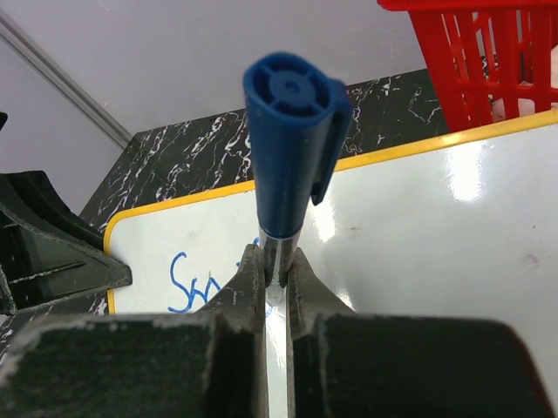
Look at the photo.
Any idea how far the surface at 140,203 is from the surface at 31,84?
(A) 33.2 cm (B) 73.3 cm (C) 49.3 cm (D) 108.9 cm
(A) 33.2 cm
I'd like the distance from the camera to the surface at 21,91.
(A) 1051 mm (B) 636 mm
(B) 636 mm
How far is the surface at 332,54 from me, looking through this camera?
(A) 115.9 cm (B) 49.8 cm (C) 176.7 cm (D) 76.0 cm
(B) 49.8 cm
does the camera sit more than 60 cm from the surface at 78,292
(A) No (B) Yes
(A) No
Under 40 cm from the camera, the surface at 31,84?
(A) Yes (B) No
(B) No
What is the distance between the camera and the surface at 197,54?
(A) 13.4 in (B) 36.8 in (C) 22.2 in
(C) 22.2 in
